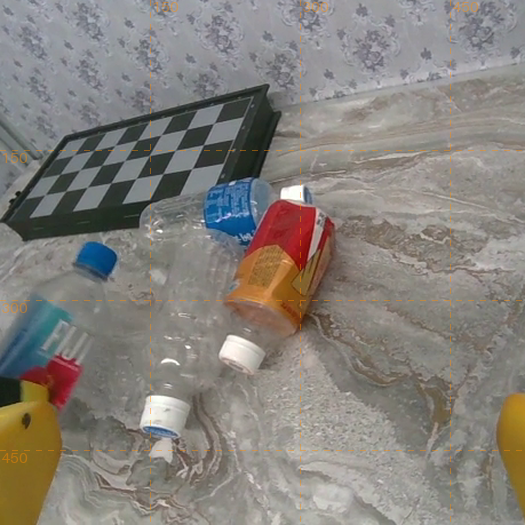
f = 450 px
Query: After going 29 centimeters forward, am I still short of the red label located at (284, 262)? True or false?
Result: False
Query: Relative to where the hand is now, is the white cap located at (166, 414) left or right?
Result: Left
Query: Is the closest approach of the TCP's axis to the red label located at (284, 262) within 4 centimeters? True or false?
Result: False
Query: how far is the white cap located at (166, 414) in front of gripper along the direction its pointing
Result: 15.3 centimeters
